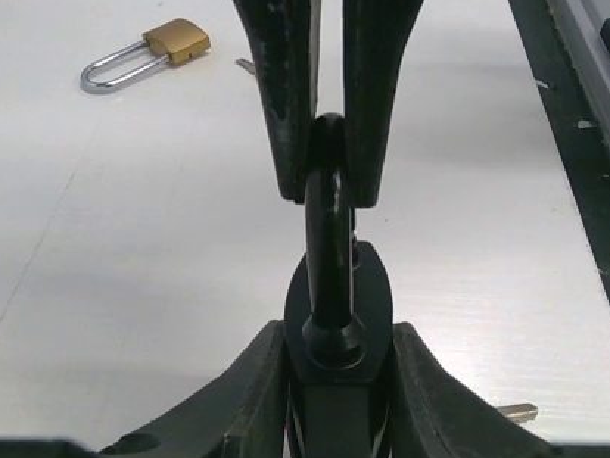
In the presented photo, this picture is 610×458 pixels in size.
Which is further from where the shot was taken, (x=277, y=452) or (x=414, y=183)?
(x=414, y=183)

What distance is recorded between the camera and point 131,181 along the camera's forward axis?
27.3 cm

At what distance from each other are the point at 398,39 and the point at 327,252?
4.3cm

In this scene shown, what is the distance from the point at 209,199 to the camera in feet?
0.871

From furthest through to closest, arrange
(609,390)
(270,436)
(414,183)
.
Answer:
(414,183)
(609,390)
(270,436)

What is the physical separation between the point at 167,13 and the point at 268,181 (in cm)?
17.3

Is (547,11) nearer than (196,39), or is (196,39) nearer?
(196,39)

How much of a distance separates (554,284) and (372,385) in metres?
0.152

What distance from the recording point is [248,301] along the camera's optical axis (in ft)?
0.744

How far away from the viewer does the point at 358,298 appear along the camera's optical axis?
127mm

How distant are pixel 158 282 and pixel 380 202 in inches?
4.14

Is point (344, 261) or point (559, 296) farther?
point (559, 296)

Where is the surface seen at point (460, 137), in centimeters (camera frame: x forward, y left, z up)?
(30.1, -8.3, 4.8)

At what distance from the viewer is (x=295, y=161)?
0.104 metres

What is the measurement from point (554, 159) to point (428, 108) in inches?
2.92

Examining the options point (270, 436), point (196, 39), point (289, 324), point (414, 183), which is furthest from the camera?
point (196, 39)

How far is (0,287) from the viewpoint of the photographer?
0.230m

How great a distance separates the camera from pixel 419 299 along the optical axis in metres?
0.228

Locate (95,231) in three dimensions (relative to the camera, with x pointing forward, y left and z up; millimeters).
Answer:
(251, 89, -2)

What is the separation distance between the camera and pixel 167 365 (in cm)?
20.7

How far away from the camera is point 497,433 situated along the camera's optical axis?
0.075 metres

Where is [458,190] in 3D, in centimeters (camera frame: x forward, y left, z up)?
(27.4, -7.5, 1.8)

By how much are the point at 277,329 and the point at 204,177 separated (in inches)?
6.03
